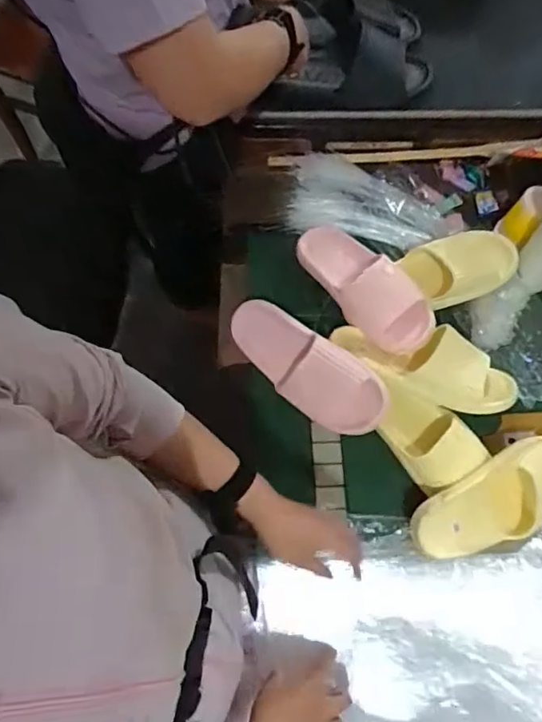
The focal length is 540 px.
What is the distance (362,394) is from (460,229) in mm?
351

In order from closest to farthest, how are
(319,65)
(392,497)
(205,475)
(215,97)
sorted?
(205,475), (215,97), (392,497), (319,65)

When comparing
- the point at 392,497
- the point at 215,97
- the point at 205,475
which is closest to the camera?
the point at 205,475

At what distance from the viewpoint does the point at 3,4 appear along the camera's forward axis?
1313mm

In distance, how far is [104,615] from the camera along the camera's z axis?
30.5 centimetres

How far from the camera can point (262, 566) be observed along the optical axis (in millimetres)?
642

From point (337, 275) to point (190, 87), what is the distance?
340 mm

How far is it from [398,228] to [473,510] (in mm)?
445

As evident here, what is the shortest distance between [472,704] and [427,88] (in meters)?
0.84

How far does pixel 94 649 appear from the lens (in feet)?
0.96

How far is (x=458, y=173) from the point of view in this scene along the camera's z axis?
926mm

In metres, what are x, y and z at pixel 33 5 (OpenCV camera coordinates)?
(-0.261, -0.390, 0.601)

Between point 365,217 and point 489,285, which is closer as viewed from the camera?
point 489,285

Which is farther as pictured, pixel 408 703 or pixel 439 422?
pixel 439 422

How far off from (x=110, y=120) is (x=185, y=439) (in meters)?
0.48

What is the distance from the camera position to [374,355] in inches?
29.61

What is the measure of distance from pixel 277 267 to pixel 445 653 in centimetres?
57.9

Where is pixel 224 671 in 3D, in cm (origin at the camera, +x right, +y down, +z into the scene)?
(-3.9, 25.7, 44.1)

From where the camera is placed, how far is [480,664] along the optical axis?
0.60 meters

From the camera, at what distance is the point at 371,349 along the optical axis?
2.493 feet

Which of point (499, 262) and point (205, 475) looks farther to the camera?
point (499, 262)

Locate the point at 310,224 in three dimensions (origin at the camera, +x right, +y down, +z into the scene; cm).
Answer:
(6.4, -22.0, 87.5)

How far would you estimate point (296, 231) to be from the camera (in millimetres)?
877
